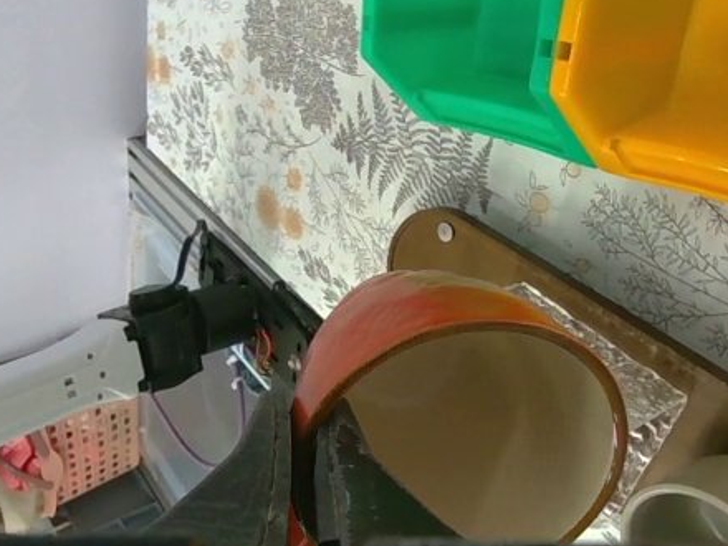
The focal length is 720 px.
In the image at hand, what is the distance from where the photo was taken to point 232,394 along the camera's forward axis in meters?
0.798

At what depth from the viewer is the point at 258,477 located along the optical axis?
91 mm

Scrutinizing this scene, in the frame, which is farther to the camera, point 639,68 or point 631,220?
point 631,220

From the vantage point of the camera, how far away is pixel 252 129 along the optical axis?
0.634 metres

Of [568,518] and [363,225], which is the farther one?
[363,225]

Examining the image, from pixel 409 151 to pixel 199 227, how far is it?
0.331 meters

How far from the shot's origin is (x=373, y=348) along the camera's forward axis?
0.125 meters

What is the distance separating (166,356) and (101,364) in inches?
2.45

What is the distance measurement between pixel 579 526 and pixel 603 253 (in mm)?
260

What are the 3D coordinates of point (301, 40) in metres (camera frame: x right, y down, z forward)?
(-0.048, -0.175, 0.547)

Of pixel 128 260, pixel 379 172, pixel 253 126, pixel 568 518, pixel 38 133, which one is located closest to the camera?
pixel 568 518

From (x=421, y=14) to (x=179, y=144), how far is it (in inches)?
17.02

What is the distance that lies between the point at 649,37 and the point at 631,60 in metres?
0.014

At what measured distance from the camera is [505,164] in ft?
1.395

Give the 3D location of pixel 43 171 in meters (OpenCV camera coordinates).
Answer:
(-0.374, -0.119, 0.816)

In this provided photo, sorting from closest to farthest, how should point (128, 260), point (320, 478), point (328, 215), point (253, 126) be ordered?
point (320, 478) < point (328, 215) < point (253, 126) < point (128, 260)

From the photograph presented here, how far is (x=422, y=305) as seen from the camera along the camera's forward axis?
133 millimetres

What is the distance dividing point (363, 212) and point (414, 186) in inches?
2.43

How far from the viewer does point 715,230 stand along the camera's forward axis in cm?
33.9

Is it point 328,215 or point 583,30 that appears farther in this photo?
point 328,215

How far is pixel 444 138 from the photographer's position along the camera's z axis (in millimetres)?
458

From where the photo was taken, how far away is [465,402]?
0.171 metres

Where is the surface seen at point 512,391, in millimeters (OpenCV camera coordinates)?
(34, 27, 165)
